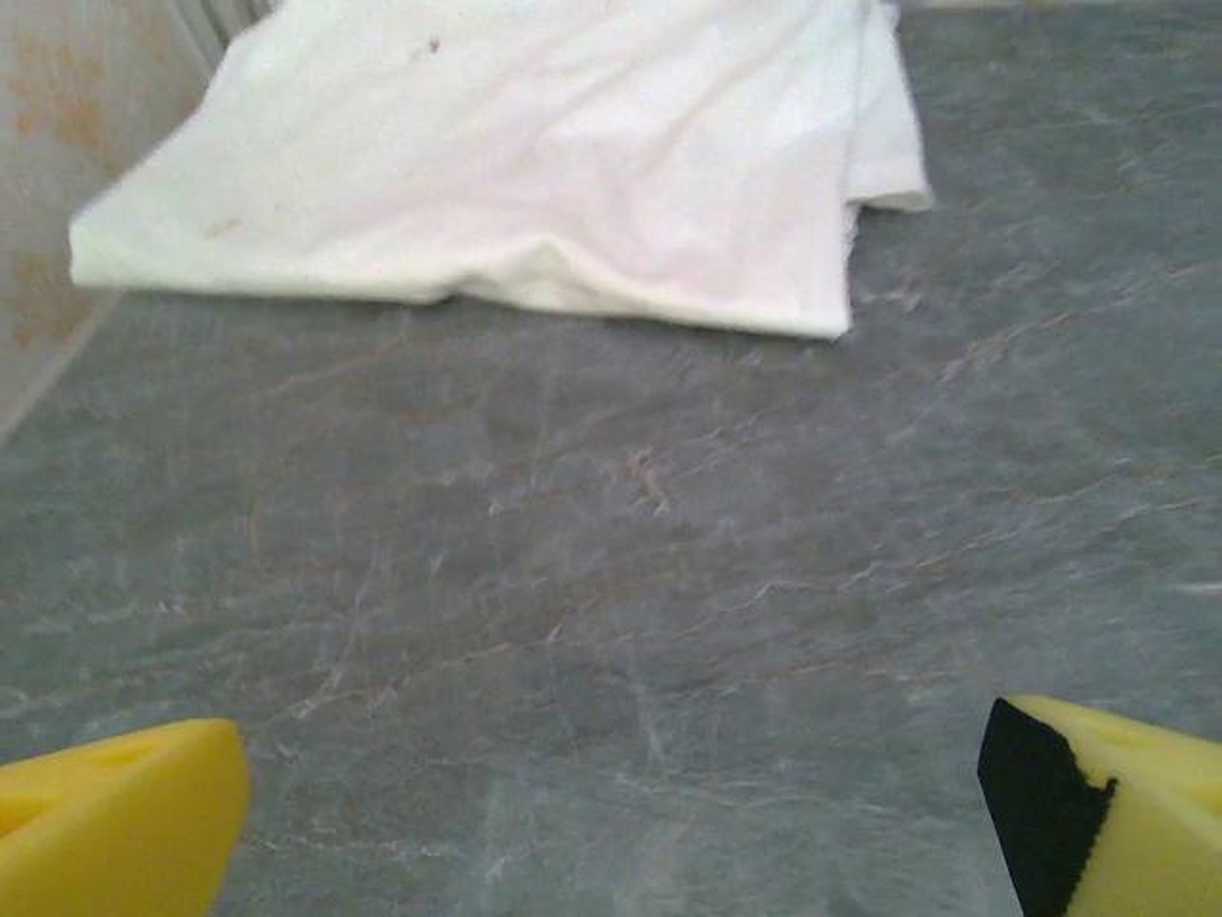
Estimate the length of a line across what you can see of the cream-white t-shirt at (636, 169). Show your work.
Actual span ≈ 32.2 cm
Endpoints: (134, 169), (925, 169)
Apparent span = 925 - 134 = 791 px
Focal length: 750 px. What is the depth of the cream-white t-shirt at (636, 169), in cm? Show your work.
Depth = focal length × actual span / apparent span = 750 × 32.2 / 791 = 30.5 cm
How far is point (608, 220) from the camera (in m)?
0.261
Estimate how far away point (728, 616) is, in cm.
18.7
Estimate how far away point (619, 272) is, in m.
0.244
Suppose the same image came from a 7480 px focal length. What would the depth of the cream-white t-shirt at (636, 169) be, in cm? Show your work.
Depth = focal length × actual span / apparent span = 7480 × 32.2 / 791 = 304.5 cm
